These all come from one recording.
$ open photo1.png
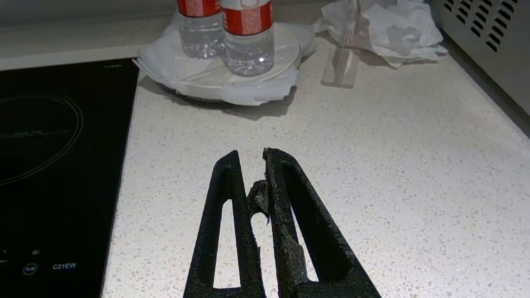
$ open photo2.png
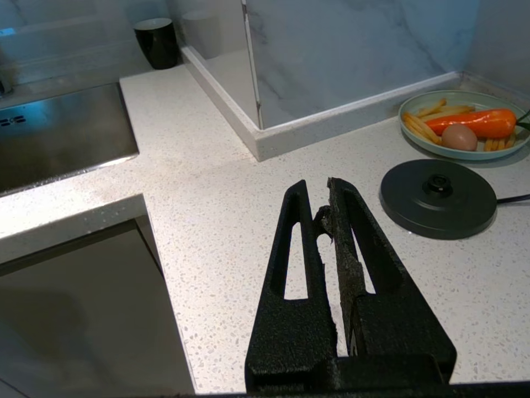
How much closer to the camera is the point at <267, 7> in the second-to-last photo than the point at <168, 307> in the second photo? 0.188 metres.
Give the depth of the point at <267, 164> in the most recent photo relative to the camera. About 0.533 metres.
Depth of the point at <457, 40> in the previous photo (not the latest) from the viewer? About 0.597 metres.
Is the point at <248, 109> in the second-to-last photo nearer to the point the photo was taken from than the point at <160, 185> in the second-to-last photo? No.
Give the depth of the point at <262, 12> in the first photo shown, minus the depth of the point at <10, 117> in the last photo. -0.339 metres.
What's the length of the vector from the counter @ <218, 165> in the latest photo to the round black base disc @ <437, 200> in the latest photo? About 0.313 metres.
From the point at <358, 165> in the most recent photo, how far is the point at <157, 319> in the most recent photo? About 0.484 metres.
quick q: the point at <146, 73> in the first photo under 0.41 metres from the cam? No.
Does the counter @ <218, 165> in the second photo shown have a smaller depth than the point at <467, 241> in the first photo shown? No.
